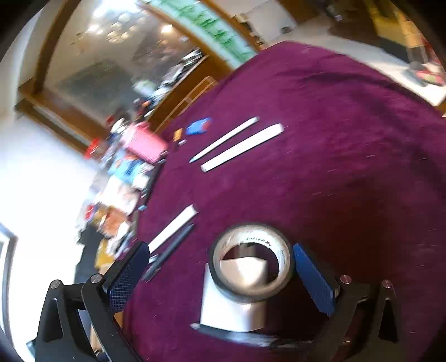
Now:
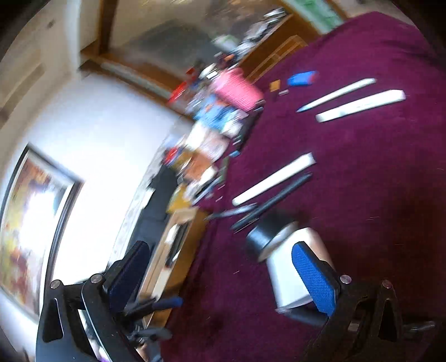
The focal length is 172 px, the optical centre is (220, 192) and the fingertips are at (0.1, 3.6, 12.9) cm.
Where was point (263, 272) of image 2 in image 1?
[172, 313]
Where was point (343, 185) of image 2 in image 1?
[219, 230]
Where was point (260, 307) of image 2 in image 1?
[179, 342]
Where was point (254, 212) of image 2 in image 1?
[156, 262]
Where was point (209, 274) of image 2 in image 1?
[137, 321]
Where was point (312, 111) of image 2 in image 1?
[201, 160]
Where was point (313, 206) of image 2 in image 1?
[195, 253]
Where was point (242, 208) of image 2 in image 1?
[150, 258]
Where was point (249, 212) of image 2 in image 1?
[153, 263]
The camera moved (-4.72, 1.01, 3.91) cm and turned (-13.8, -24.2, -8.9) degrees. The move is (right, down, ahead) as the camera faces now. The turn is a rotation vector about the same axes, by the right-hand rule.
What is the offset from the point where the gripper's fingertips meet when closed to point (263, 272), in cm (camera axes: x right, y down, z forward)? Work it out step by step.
Match in image 1: (172, 313)
Lens distortion: too large to triangulate
Depth ≈ 17.6 cm
Right of the camera ≈ 4.9 cm
Down from the camera ≈ 9.2 cm
From the fingertips = (right, down, depth) - fingertips = (4.9, 9.2, 17.6) - (0.1, 3.6, 12.9) = (4.8, 5.6, 4.7) cm
Between the fingers? no
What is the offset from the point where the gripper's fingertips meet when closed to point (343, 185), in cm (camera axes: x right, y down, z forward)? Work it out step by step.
Match in image 1: (219, 230)
Lens distortion: too large to triangulate
Depth ≈ 13.7 cm
Right of the camera ≈ 12.1 cm
Down from the camera ≈ -0.6 cm
From the fingertips = (right, down, depth) - fingertips = (12.1, -0.6, 13.7) - (0.1, 3.6, 12.9) = (12.0, -4.2, 0.8) cm
Between the fingers? no
